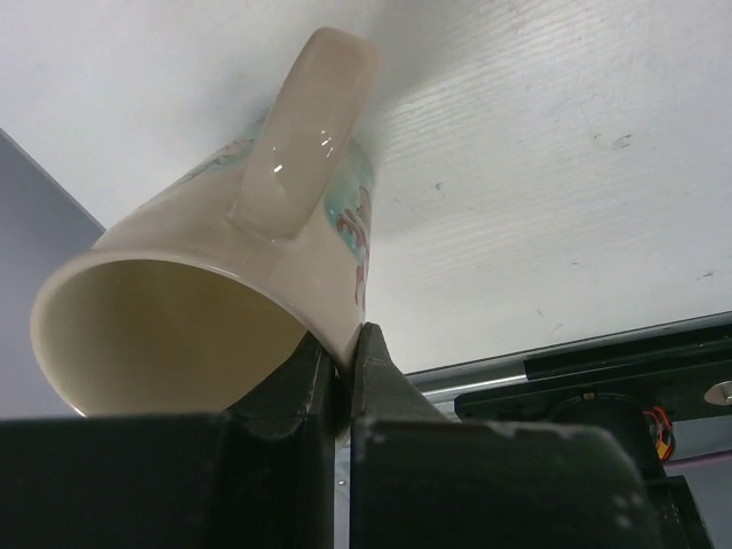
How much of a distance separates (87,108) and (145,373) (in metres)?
0.155

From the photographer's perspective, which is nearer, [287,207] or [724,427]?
[287,207]

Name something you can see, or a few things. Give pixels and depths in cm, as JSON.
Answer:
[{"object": "cream mug", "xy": [170, 246], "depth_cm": 9.9}]

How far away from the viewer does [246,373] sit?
0.541 feet

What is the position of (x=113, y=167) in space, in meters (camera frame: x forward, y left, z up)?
(0.246, 0.138, 0.062)

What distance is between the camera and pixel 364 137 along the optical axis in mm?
218

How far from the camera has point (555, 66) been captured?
18.6 cm

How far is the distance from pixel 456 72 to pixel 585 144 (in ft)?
0.228

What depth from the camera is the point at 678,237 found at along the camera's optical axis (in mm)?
235

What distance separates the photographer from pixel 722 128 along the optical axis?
0.639ft

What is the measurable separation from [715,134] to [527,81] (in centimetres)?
8.8

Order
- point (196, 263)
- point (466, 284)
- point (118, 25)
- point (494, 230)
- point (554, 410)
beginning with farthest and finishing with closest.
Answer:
point (554, 410) → point (466, 284) → point (494, 230) → point (118, 25) → point (196, 263)

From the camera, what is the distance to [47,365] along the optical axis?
11.9 centimetres

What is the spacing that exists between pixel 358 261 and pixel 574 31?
0.129 m

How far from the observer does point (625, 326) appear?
0.285 m

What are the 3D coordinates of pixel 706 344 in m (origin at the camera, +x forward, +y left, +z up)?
(0.284, -0.219, -0.042)

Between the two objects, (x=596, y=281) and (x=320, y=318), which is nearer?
(x=320, y=318)

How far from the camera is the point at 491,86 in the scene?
0.194m
